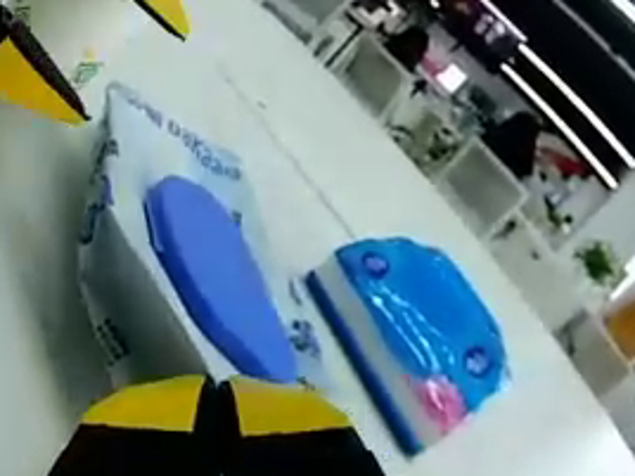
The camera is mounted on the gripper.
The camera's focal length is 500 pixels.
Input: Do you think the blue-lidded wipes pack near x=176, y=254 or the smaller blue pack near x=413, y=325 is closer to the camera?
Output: the blue-lidded wipes pack
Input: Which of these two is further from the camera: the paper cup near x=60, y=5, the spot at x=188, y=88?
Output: the spot at x=188, y=88
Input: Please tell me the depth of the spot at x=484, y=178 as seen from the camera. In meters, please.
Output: 2.498 meters
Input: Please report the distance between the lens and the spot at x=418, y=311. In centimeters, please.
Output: 29.6 centimeters
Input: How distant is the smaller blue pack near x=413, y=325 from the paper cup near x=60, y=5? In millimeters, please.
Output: 248 millimeters
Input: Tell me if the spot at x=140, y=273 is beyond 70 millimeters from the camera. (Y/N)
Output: Y
